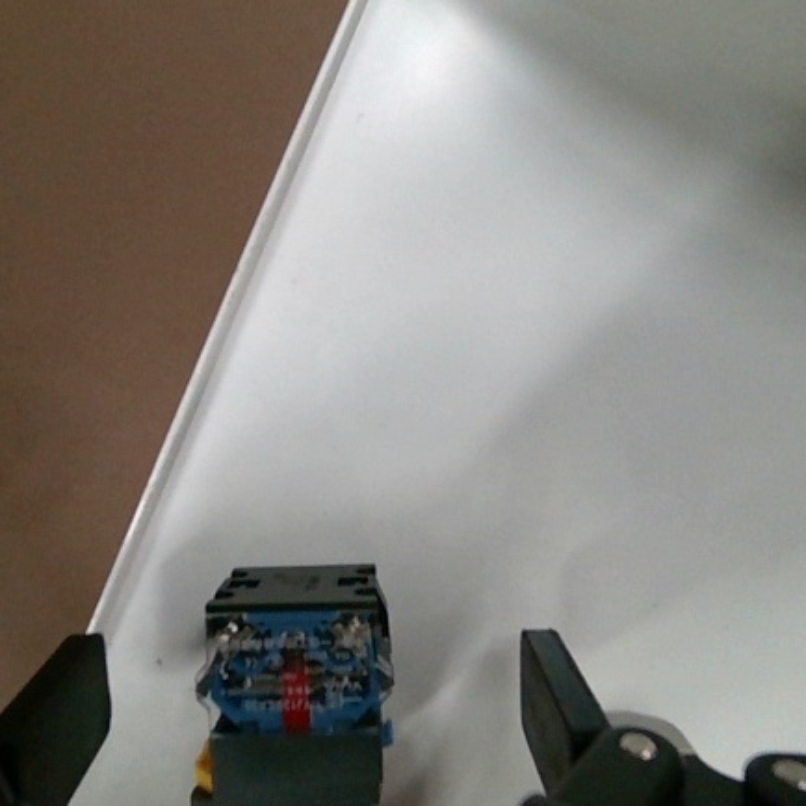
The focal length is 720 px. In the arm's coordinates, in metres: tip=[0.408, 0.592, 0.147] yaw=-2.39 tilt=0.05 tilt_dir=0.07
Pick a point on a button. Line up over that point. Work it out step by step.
Button: at (294, 678)
Spot straight below the gripper: (313, 645)
Error right in the picture ≈ -0.002 m
Error up in the picture ≈ 0.004 m
Picture right, in the arm's axes = (cos(yaw), sin(yaw)) = (cos(-2.39), sin(-2.39)) = (-0.731, -0.683)
Picture up, in the arm's axes = (-sin(yaw), cos(yaw)) = (0.683, -0.731)
Move = error right × picture right + error up × picture up = -0.002 × (-0.731, -0.683) + 0.004 × (0.683, -0.731) = (0.004, -0.002) m
Target = tip + move = (0.408, 0.592) + (0.004, -0.002) = (0.412, 0.590) m
Distance to move = √(0.004² + (-0.002)²) = 0.004 m
Lined up before the move (within 0.02 m)? 0.004 < 0.02, so yes
